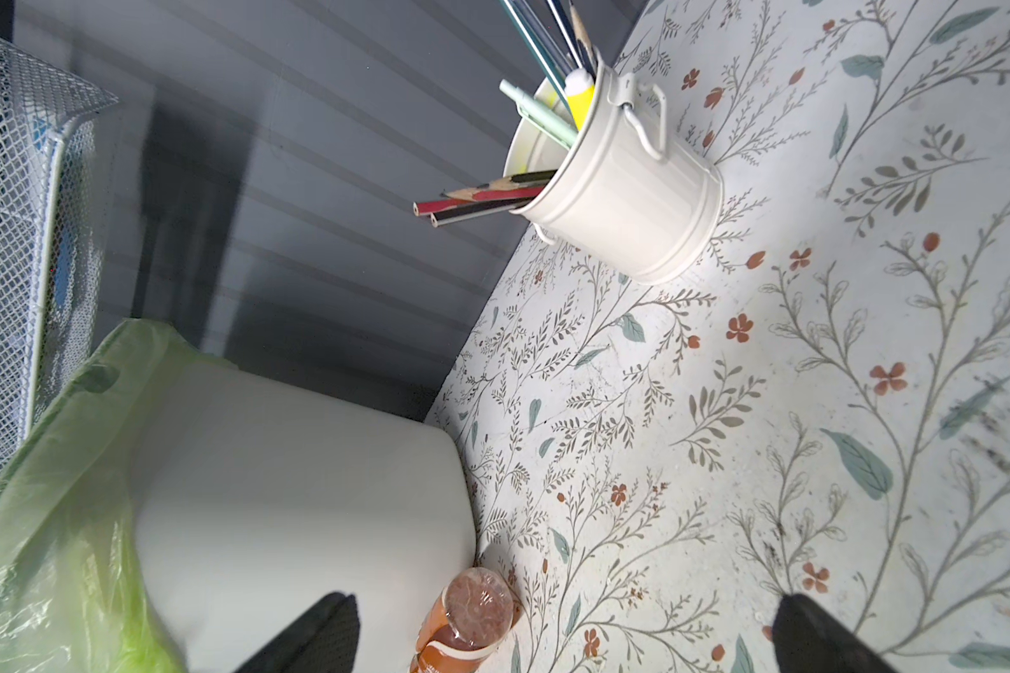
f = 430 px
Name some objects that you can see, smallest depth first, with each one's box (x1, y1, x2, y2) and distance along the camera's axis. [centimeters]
yellow highlighter: [565, 68, 595, 130]; 21.6 cm
pencil: [430, 199, 530, 227]; 23.8 cm
white metal bucket: [504, 64, 723, 284]; 24.7 cm
light green marker: [500, 80, 577, 149]; 27.4 cm

